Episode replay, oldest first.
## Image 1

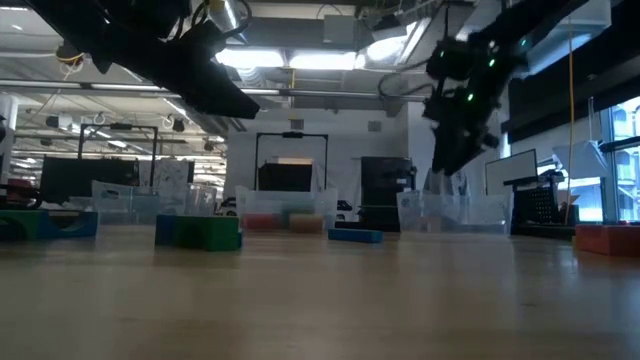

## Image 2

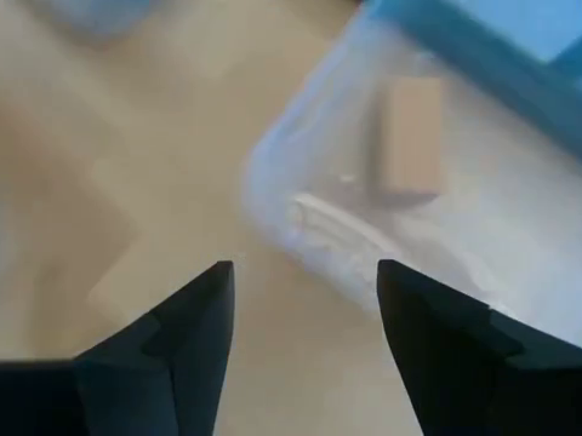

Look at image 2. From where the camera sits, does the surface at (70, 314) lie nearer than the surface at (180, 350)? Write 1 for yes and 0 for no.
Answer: 0
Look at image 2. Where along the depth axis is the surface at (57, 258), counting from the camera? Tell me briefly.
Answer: Somewhere near 21.9 centimeters.
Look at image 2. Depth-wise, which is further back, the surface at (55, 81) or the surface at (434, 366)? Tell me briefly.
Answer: The surface at (55, 81), I'd say.
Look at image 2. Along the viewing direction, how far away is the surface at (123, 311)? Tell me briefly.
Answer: Roughly 21.5 centimeters from the viewpoint.
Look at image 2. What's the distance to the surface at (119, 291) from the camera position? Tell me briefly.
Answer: Maybe 21.6 centimeters.
